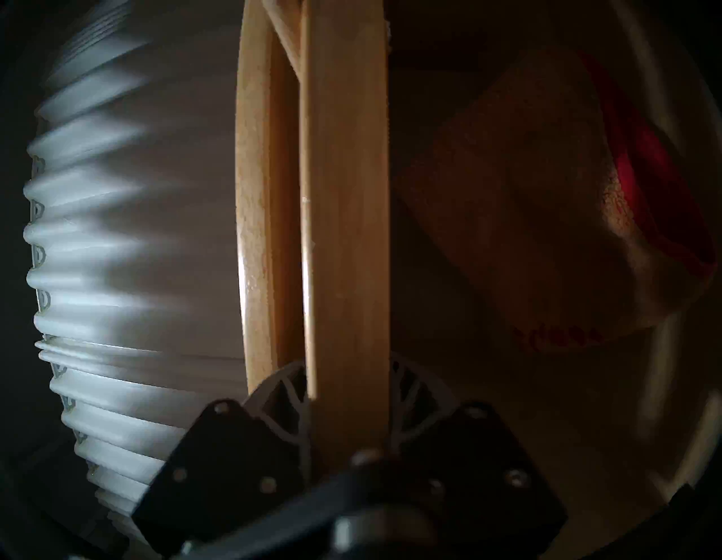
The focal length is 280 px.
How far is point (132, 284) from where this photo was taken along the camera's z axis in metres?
1.017

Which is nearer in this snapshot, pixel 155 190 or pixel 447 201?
pixel 447 201

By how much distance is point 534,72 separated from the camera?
158mm

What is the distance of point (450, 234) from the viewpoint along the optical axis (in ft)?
0.705

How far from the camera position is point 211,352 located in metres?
1.006

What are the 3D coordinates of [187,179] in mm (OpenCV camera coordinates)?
(-631, -369, 948)

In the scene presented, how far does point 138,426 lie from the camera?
1078 millimetres

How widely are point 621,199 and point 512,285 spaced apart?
10.1cm

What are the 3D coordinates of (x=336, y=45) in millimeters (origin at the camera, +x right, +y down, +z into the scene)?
(-6, -63, 66)

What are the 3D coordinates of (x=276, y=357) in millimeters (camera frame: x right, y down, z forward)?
(-33, 32, 110)

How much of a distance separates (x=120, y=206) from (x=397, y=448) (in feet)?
4.565

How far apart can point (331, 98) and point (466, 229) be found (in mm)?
165

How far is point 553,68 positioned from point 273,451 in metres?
0.255

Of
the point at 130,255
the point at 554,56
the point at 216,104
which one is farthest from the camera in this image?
the point at 130,255

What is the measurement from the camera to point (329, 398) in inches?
3.00

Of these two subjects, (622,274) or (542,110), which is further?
(542,110)

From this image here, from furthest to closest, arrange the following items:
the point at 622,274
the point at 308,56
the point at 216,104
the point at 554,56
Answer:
the point at 216,104
the point at 554,56
the point at 622,274
the point at 308,56

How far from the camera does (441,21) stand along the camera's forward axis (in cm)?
24.7

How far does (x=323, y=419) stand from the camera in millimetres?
77

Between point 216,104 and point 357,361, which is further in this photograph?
point 216,104

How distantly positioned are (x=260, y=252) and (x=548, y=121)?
19.2 cm

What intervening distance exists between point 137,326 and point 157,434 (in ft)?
1.696

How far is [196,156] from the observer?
93.0 cm
